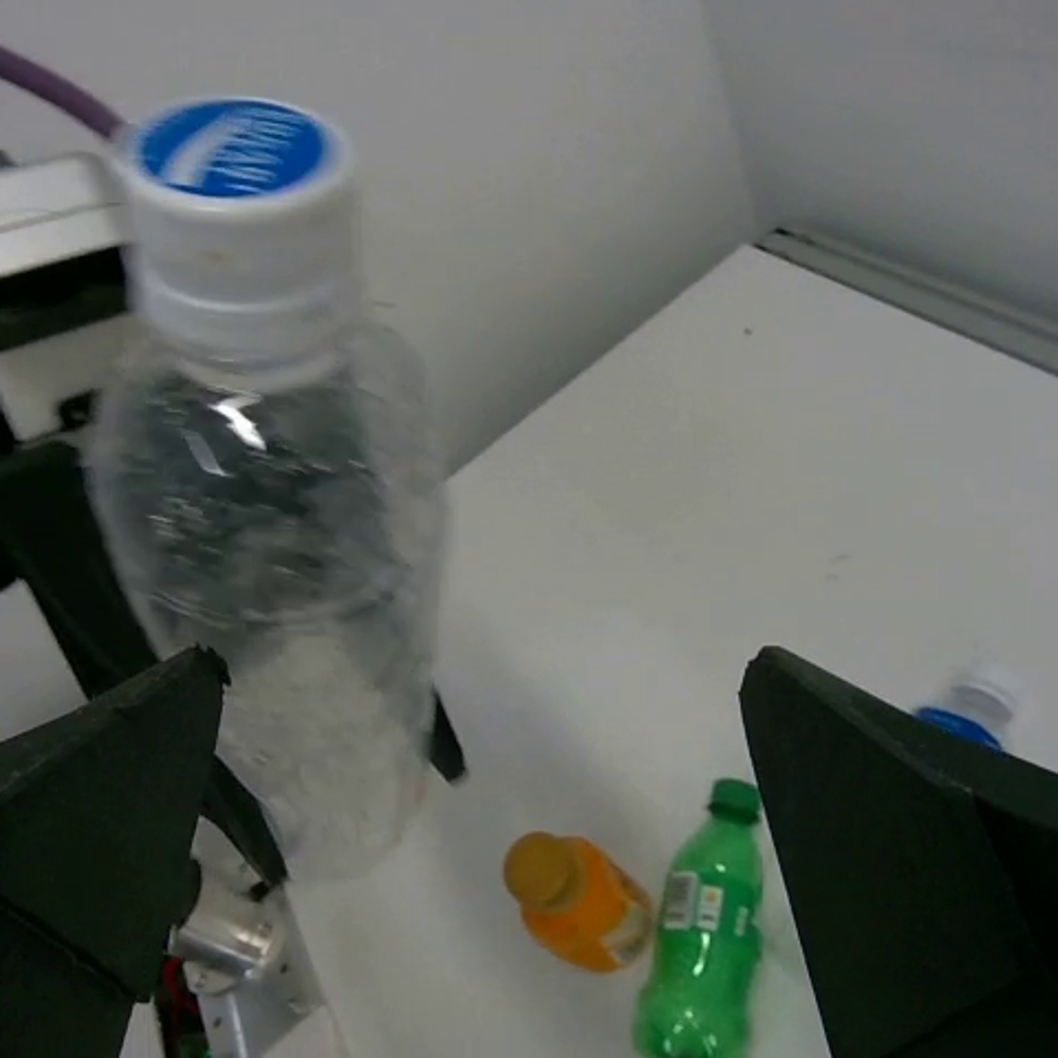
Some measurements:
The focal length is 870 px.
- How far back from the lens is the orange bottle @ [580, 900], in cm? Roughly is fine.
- 47 centimetres
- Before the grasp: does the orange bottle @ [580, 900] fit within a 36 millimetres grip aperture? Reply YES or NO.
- NO
